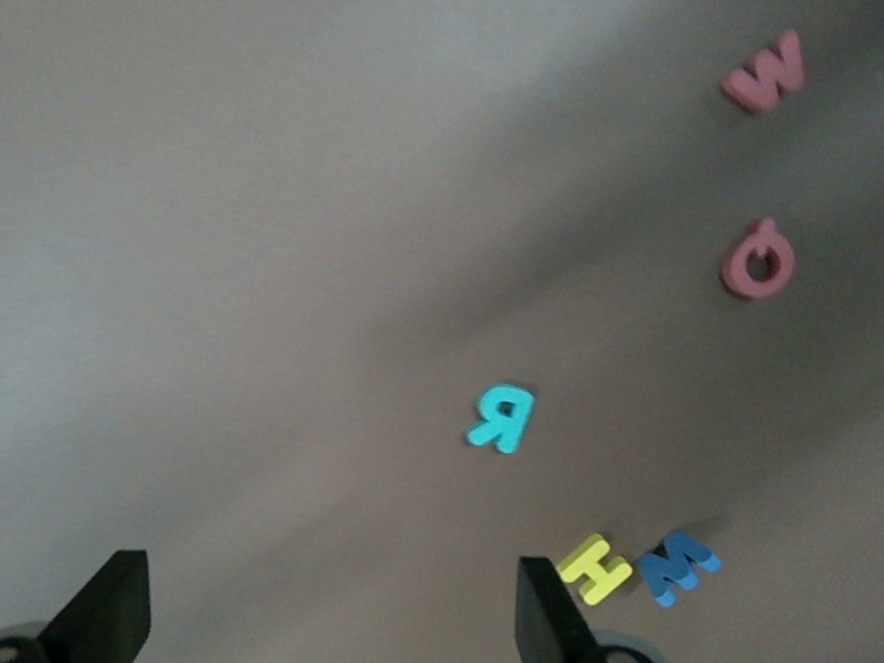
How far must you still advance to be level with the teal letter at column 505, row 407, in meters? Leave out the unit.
0.167
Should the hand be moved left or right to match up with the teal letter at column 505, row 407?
right
